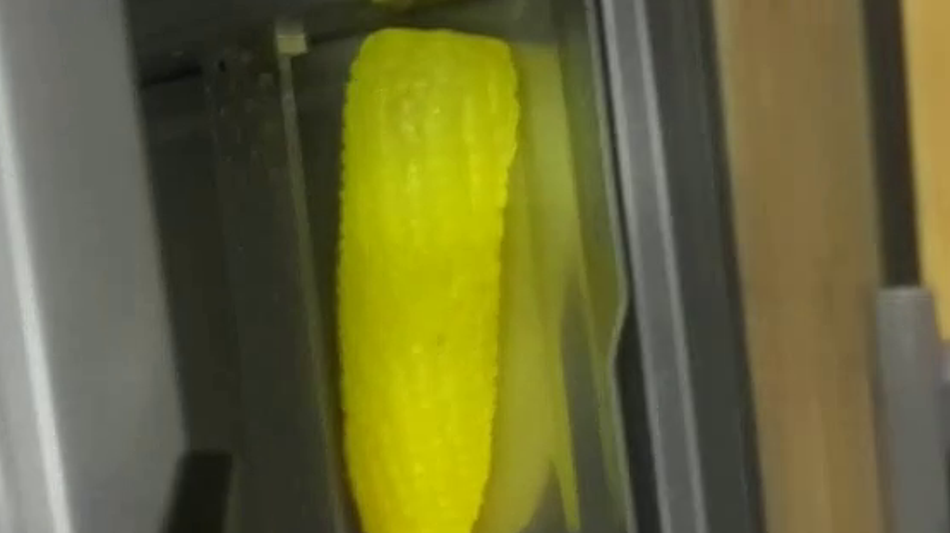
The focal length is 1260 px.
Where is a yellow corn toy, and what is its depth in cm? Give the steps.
Location: (427, 122)
Edge pixels: (338, 302), (499, 308)
Apparent size = √((499 − 338)² + (308 − 302)²) = 161 px
Actual size ≈ 4.6 cm
Distance = focal length × actual size ÷ apparent size = 1260 × 4.6 ÷ 161 = 36.0 cm
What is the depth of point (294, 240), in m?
0.382
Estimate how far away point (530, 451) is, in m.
0.362
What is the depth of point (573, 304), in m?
0.340
